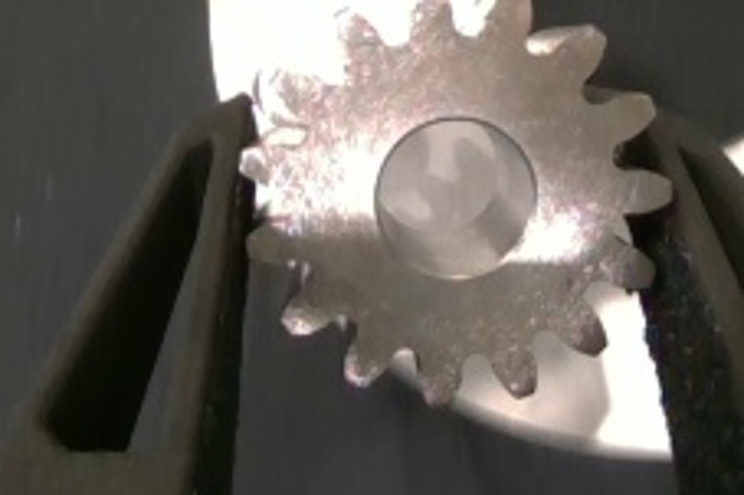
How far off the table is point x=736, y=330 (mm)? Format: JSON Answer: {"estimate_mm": 82}
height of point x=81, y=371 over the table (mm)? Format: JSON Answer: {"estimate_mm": 88}
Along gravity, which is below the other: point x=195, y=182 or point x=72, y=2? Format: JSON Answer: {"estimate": "point x=72, y=2"}
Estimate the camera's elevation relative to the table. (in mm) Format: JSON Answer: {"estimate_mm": 172}
